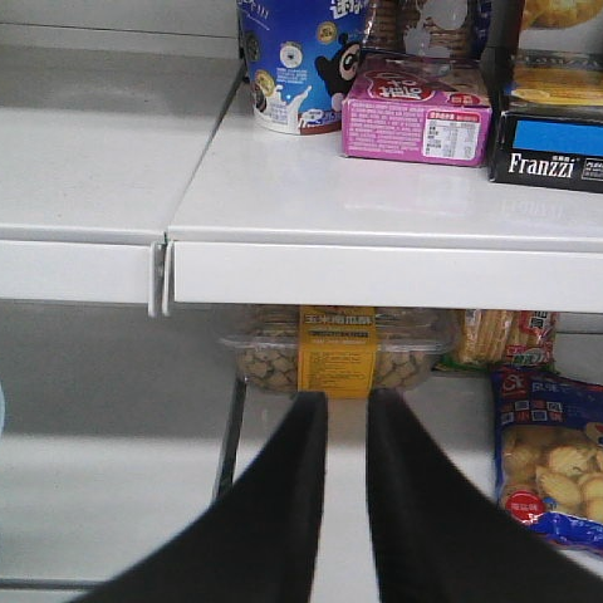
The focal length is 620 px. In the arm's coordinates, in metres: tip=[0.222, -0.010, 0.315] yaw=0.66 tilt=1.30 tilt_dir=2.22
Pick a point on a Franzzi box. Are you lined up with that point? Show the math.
Franzzi box: at (570, 133)
Spot straight below the gripper: (347, 437)
Offset right in the image: about 0.122 m
Offset up in the image: about 0.233 m
Image right, in the arm's axes = (cos(yaw), sin(yaw)) = (cos(0.66), sin(0.66)) = (0.790, 0.613)
Image up, in the arm's axes = (-sin(yaw), cos(yaw)) = (-0.613, 0.790)
Move = offset right * image right + offset up * image up = 0.122 * (0.790, 0.613) + 0.233 * (-0.613, 0.790) = (-0.046, 0.259) m
New position = tip + move = (0.222, -0.010) + (-0.046, 0.259) = (0.176, 0.249) m
Distance to move = sqrt((-0.046)^2 + 0.259^2) = 0.263 m
Lined up (within 0.02 m)? 0.263 >= 0.02, so no
